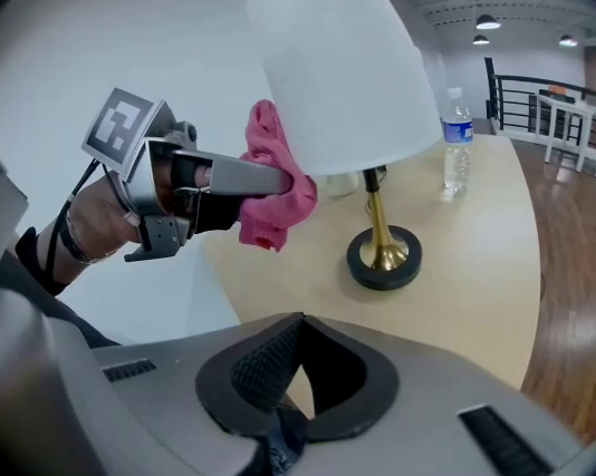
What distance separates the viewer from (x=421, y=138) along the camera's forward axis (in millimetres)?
91

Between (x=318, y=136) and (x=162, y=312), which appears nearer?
(x=318, y=136)

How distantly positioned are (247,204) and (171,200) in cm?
7.0

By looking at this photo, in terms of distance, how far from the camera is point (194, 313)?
32.56 inches

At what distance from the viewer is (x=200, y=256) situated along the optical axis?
2.543ft

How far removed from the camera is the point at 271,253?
42.5cm

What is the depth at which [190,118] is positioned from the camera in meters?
0.565

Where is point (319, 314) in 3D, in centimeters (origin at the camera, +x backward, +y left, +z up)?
(-25.7, -3.4, -12.5)

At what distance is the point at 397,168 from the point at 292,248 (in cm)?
41.5

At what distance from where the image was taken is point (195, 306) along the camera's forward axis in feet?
2.689

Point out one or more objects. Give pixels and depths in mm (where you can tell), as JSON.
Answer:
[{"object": "white shade", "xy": [338, 59]}, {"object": "water bottle", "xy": [457, 155]}, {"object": "pink cloth", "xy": [270, 194], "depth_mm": 150}]

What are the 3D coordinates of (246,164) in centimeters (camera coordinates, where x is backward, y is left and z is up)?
(-12.9, 4.4, 6.1)

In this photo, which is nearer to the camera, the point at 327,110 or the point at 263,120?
the point at 327,110

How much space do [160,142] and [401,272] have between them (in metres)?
0.316

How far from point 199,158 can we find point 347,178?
0.415 meters

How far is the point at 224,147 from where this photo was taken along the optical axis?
2.290 feet

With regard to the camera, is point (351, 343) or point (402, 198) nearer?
point (351, 343)

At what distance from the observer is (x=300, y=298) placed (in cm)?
29.5
